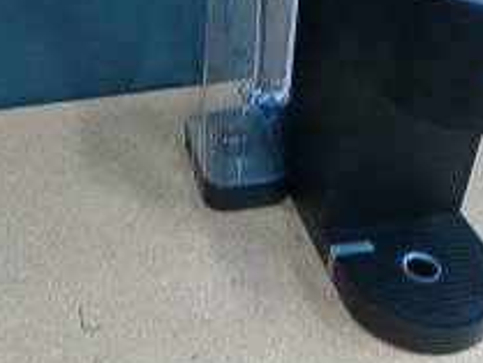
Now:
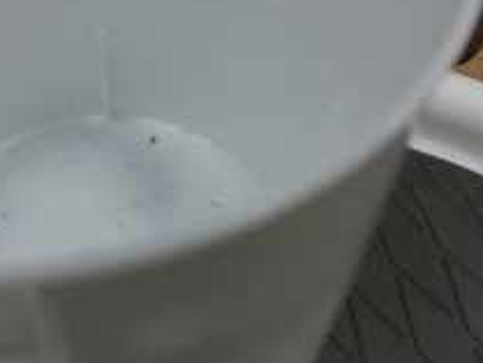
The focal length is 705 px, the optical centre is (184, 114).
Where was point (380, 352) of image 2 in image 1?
out of view
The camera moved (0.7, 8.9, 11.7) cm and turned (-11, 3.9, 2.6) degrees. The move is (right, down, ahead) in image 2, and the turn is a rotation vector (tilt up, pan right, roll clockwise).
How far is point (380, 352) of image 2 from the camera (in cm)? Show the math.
Same point in image 1: out of view, so can't triangulate
Depth by eye: about 11.8 cm
